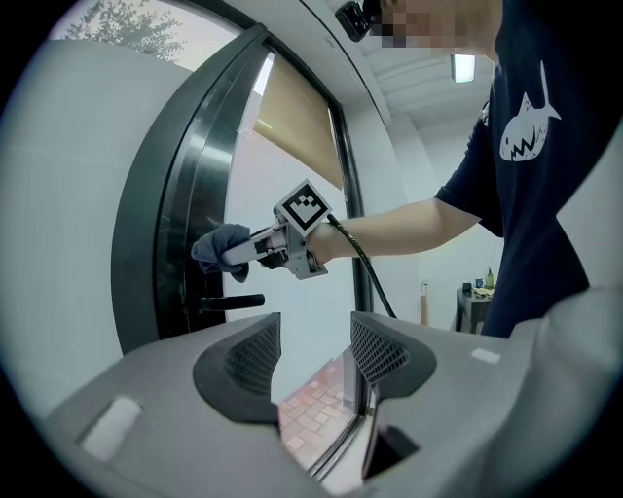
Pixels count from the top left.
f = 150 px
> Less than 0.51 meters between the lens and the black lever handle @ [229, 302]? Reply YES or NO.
YES
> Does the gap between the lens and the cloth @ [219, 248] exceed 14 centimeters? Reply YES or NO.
YES
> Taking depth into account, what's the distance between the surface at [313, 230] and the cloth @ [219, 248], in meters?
0.15 meters
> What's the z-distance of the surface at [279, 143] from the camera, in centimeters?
44 centimeters
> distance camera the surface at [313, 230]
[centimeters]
24 centimeters
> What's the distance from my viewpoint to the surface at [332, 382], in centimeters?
54 centimeters
